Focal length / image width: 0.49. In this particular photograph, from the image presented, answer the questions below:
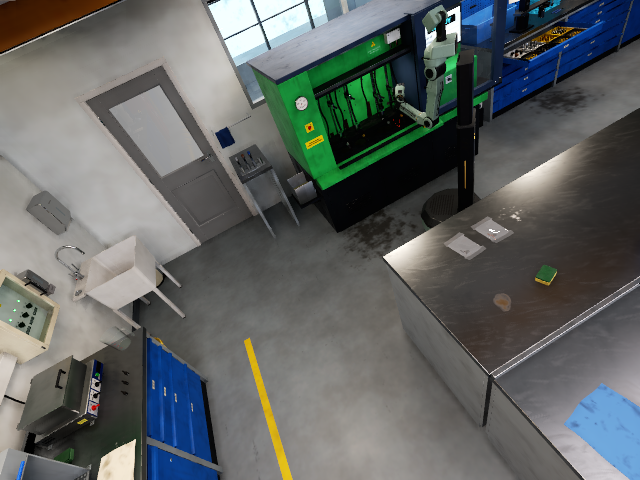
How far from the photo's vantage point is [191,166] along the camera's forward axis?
374.4 centimetres

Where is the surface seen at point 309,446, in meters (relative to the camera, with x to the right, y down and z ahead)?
(-0.074, 1.447, 2.265)

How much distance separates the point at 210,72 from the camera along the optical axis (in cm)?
329.4

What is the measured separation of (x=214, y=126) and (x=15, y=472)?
10.393ft

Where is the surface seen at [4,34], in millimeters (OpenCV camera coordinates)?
(-1475, -961, 1511)

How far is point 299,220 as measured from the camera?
13.315ft

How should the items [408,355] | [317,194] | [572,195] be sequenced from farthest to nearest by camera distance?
[317,194]
[408,355]
[572,195]

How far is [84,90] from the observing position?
9.764 ft

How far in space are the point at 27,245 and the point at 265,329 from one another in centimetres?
212.8

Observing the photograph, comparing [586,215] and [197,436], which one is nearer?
[586,215]

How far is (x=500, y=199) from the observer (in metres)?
2.090

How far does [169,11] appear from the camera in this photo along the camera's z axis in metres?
2.906

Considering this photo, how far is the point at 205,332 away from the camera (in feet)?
10.731

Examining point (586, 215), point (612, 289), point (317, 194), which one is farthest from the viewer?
point (317, 194)

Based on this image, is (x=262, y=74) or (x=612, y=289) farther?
(x=262, y=74)

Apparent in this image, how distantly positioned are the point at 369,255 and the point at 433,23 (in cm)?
199.4

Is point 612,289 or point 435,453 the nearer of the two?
point 612,289

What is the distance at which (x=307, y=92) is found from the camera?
259.7cm

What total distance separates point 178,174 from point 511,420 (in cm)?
372.9

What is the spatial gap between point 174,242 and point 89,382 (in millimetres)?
2413

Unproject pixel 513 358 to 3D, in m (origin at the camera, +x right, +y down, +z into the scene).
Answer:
(0.859, 0.526, 1.434)

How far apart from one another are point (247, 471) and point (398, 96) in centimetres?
313.5

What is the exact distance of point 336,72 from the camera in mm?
2761
